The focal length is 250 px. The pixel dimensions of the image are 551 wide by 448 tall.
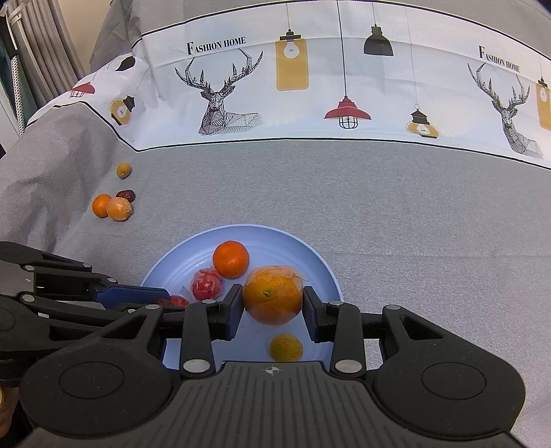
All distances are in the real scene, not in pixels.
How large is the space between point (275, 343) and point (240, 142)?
0.328 m

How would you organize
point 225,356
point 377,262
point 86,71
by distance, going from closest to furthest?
point 225,356, point 377,262, point 86,71

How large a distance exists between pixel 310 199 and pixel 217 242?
123mm

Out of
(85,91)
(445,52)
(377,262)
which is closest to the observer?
(377,262)

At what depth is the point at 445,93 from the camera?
0.361 m

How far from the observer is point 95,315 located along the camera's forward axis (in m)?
0.101

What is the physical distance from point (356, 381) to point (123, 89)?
1.952 feet

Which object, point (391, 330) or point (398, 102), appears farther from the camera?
point (398, 102)

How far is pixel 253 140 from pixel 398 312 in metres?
0.386

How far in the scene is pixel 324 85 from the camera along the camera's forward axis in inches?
16.46

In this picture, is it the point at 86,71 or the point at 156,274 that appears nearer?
the point at 156,274

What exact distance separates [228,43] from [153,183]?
328 millimetres

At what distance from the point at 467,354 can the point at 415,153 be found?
1.204ft

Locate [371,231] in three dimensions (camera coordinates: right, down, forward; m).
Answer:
(0.109, 0.002, 0.270)

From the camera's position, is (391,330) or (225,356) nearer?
(391,330)

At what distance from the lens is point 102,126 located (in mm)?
383

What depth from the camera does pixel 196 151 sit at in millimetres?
420

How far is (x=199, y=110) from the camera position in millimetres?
480

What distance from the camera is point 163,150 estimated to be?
44.4 centimetres

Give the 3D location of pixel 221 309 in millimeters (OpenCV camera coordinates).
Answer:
(-22, 34, 106)

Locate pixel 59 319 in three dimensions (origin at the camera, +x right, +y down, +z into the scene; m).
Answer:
(-0.103, 0.043, 0.087)

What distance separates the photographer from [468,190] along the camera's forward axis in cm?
28.3

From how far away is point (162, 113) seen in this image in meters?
0.505
